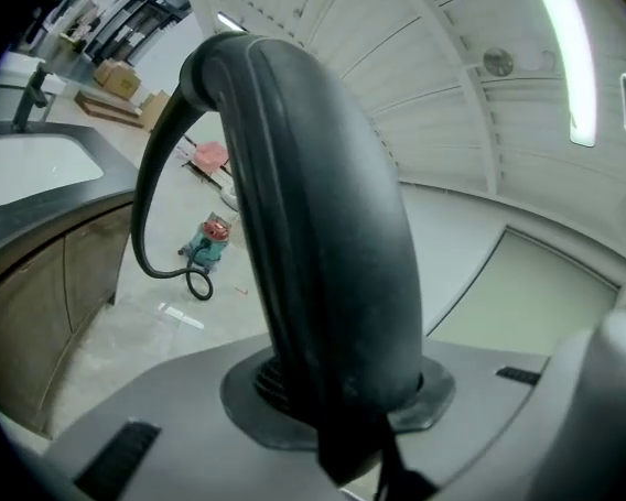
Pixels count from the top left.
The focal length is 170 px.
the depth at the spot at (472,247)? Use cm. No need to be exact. 138 centimetres.
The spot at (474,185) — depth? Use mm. 1501 millimetres.
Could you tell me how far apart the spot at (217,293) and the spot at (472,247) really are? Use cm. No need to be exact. 266 centimetres.
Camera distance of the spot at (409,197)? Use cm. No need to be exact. 252 centimetres.
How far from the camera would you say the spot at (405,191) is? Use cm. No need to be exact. 269 centimetres.
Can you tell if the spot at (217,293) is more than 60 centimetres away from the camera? Yes.
